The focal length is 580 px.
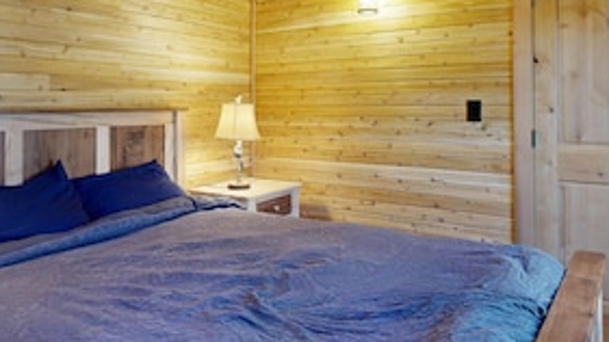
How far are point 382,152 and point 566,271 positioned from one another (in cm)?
177

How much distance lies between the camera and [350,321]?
1.61m

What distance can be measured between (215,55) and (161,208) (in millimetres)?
1472

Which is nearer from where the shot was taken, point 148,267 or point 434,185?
point 148,267

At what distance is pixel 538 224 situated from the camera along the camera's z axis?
3.30 metres

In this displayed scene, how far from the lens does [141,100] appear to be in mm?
3400

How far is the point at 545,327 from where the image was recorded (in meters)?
1.62

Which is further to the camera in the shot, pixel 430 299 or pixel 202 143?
pixel 202 143

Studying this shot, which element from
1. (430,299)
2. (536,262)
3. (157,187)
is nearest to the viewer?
(430,299)

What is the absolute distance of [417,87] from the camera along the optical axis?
11.9 ft

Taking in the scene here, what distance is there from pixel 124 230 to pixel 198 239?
36 centimetres

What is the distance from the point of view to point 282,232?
255cm

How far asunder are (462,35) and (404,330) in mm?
2343

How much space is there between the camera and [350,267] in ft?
6.84

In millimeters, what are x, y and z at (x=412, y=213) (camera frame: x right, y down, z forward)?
(665, 241, 3728)

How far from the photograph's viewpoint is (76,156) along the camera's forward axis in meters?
2.94

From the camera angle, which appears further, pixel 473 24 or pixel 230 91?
pixel 230 91

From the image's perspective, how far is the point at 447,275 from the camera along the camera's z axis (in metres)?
1.99

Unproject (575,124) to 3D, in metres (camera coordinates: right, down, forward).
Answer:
(1.44, -0.27, 3.17)

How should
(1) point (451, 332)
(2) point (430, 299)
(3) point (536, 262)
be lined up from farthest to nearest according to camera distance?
1. (3) point (536, 262)
2. (2) point (430, 299)
3. (1) point (451, 332)

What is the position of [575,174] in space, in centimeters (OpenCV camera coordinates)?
(143, 0, 320)

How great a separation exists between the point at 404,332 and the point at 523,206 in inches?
80.0

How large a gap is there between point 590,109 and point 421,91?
93cm
